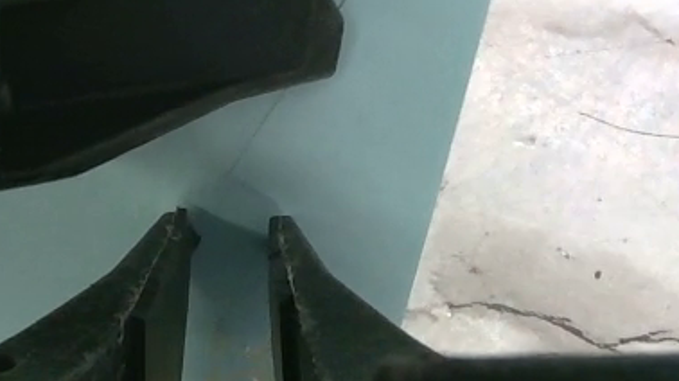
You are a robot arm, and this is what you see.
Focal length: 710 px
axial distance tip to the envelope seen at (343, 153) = 1.3 cm.
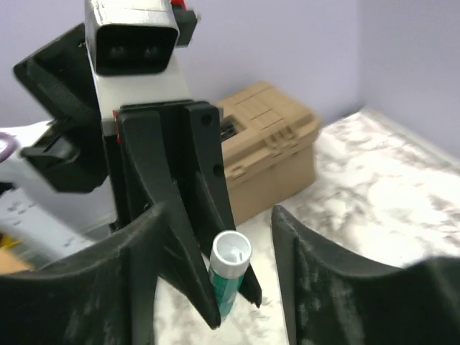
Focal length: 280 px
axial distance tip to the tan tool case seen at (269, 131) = 33.1 cm.
